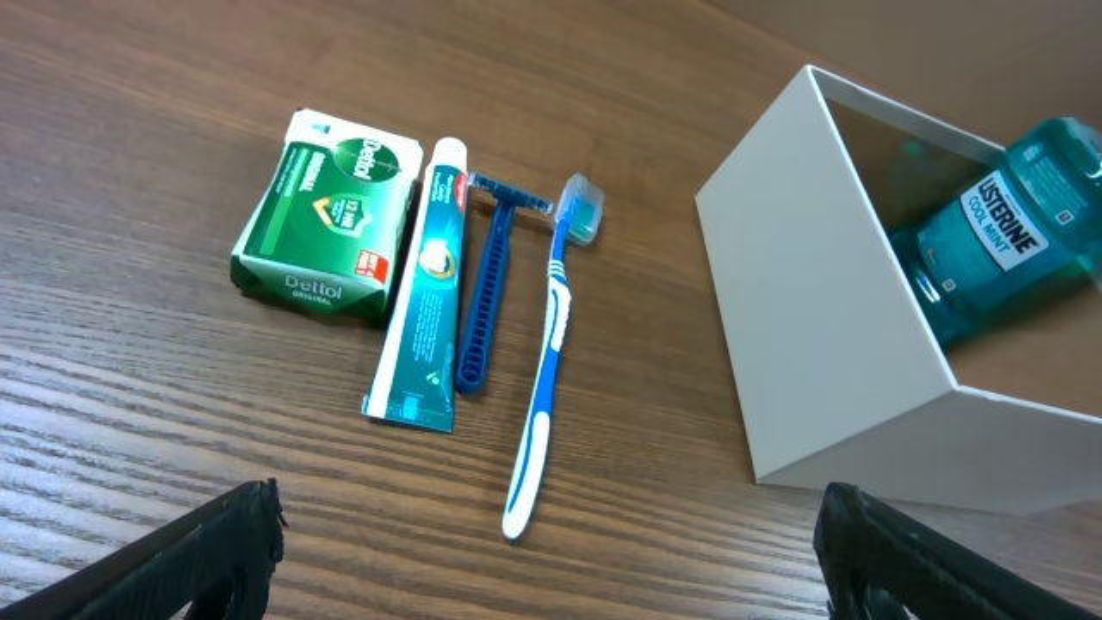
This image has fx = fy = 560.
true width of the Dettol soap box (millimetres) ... 52
